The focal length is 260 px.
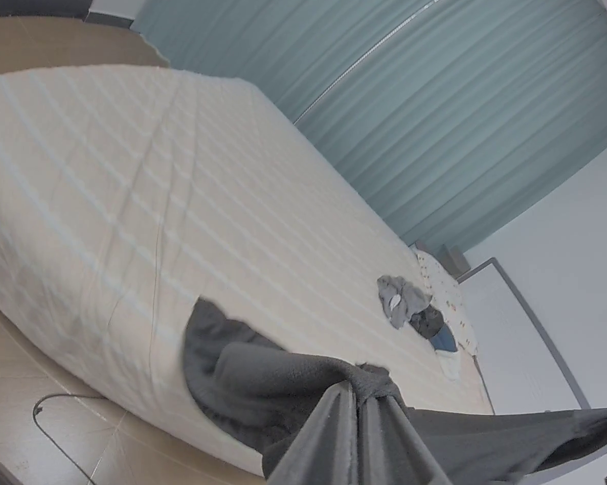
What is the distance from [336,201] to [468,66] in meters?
1.35

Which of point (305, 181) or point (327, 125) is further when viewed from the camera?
point (327, 125)

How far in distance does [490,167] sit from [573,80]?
996 mm

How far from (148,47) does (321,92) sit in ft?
4.78

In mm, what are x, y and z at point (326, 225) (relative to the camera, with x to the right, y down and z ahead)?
(80, -61, 960)

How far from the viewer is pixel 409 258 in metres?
1.56

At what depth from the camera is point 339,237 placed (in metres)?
0.99

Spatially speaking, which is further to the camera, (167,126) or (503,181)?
(503,181)

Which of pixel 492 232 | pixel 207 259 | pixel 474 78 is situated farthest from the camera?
pixel 492 232

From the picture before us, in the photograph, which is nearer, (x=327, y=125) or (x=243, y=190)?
(x=243, y=190)

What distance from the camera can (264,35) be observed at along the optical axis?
1.56 meters

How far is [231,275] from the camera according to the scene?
1.674ft

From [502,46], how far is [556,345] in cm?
190.8

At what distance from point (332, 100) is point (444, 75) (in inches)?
30.67

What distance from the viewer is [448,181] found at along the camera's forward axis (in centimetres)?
175.8

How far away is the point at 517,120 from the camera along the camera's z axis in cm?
140.8

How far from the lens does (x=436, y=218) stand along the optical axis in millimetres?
1917

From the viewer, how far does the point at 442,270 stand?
1604 millimetres

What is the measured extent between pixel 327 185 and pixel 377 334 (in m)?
0.76

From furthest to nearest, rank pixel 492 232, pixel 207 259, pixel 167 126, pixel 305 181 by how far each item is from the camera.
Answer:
pixel 492 232
pixel 305 181
pixel 167 126
pixel 207 259

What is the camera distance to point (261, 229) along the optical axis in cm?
66.8

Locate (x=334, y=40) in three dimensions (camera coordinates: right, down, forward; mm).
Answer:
(151, -1327, 1491)

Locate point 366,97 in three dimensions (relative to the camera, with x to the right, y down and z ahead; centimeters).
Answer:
(39.6, -98.2, 162.6)
